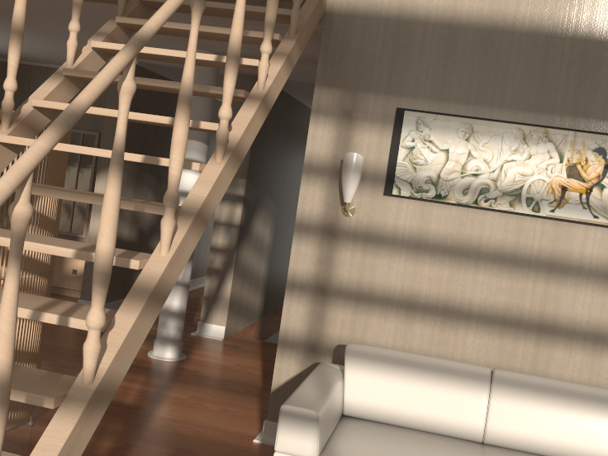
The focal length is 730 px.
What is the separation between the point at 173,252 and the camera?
8.03 feet

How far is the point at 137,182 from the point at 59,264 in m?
1.25

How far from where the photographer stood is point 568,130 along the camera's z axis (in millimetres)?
3841

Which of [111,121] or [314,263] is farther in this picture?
[111,121]

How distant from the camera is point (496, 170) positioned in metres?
3.93

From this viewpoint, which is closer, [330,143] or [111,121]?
[330,143]

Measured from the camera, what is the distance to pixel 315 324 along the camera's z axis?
4.18 meters

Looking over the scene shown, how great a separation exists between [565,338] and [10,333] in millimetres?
3075

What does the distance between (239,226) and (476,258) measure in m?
3.05

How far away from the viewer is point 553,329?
3905 millimetres

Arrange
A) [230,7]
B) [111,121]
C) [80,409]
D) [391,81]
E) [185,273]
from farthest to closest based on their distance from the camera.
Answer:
[111,121]
[185,273]
[391,81]
[230,7]
[80,409]

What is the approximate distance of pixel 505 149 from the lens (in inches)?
154

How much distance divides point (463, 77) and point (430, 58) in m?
0.21

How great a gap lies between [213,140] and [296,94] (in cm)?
191

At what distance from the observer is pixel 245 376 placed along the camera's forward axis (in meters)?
5.57

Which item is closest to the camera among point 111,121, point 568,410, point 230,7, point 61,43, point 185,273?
point 568,410

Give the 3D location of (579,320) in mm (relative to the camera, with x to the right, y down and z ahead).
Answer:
(1467, 495, 3878)

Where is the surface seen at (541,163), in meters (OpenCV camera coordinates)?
(1.27, -0.35, 3.88)

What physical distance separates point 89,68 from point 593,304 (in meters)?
2.84

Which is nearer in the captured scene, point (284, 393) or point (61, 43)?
point (284, 393)

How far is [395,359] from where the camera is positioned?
365cm

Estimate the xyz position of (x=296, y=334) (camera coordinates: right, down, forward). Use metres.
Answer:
(-0.04, 0.61, 4.21)

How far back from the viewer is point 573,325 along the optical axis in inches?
153
